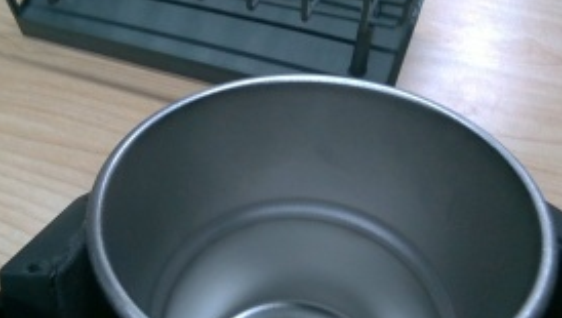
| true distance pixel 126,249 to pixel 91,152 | 15.6 cm. |
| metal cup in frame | Yes. |
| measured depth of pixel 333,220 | 11.4 cm. |
